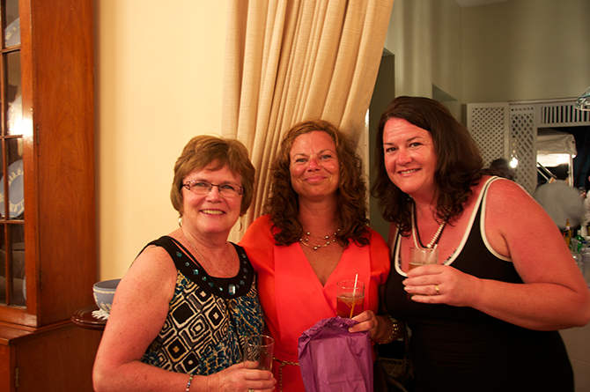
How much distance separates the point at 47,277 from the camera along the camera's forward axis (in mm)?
2283

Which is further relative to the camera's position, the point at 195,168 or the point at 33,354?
the point at 33,354

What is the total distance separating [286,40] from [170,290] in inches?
52.1

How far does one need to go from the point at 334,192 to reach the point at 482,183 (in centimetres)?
61

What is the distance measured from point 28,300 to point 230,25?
6.40 feet

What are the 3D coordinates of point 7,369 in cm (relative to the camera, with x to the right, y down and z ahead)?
(-155, 93, 209)

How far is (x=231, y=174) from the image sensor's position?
4.66ft

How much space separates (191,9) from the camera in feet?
7.54

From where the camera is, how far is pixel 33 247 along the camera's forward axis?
2.23 m

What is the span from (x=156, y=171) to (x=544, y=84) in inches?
183

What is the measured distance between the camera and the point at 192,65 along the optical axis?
7.55 feet

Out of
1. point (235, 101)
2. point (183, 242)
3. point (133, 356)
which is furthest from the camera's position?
point (235, 101)

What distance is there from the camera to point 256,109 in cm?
200

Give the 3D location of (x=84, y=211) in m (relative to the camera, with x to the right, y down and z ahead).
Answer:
(-1.36, 0.10, 2.52)

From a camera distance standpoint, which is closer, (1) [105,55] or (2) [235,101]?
(2) [235,101]

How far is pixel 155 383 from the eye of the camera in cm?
110

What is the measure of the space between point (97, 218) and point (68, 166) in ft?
1.30

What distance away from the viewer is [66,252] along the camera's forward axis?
2.40 m

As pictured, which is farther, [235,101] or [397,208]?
[235,101]

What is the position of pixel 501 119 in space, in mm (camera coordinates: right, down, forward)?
(2589, -960, 4867)

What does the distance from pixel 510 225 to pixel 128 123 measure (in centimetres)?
226

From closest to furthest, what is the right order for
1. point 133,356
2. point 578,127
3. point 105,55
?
point 133,356 < point 105,55 < point 578,127

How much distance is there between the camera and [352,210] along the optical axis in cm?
171
